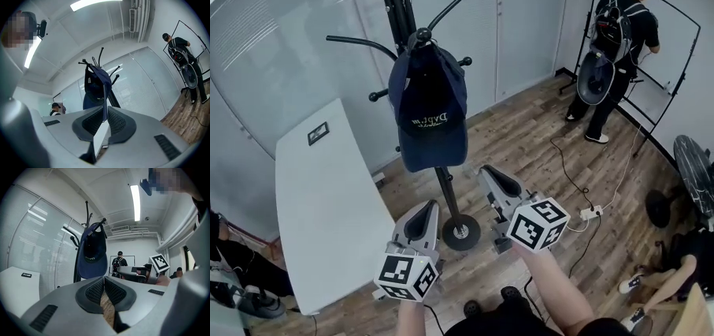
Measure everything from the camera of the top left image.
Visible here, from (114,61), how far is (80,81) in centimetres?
123.4

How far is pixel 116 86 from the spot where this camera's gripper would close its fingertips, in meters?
1.201

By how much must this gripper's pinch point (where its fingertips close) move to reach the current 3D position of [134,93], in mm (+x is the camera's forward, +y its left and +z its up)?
(1021, -720, -205)

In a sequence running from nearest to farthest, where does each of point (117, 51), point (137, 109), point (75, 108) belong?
point (137, 109) < point (75, 108) < point (117, 51)

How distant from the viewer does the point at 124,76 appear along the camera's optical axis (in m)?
1.274

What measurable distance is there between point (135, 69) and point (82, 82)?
1.590 metres

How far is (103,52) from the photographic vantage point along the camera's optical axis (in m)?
1.608

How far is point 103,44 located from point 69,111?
282.3cm

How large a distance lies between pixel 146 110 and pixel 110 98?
131.9 cm

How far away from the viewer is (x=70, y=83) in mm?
1570

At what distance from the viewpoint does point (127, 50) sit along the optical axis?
1.429 metres

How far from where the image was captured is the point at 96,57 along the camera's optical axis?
1608 mm

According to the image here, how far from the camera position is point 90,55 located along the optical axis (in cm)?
170.8

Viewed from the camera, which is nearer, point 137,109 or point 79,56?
point 137,109

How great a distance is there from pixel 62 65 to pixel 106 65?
1947 millimetres

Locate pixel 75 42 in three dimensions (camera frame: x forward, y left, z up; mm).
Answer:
(1269, 1040, 1400)

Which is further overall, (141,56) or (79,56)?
(79,56)

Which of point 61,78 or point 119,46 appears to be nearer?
point 119,46

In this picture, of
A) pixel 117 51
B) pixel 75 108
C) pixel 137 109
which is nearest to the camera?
pixel 137 109

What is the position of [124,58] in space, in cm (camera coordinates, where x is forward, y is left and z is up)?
(139.6, -58.3, 78.3)

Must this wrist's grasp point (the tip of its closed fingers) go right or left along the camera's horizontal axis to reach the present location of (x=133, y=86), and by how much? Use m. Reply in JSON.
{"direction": "right", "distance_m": 0.728}

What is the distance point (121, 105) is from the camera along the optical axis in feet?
3.723

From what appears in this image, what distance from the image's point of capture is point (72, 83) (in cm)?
155.4

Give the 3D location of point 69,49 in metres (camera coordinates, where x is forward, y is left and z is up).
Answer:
(1.346, 1.304, 1.243)

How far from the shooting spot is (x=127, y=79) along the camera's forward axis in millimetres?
1247

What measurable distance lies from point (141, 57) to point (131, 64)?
0.468m

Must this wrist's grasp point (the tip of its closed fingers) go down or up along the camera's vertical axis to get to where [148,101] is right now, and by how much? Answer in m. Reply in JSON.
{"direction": "down", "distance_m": 0.412}
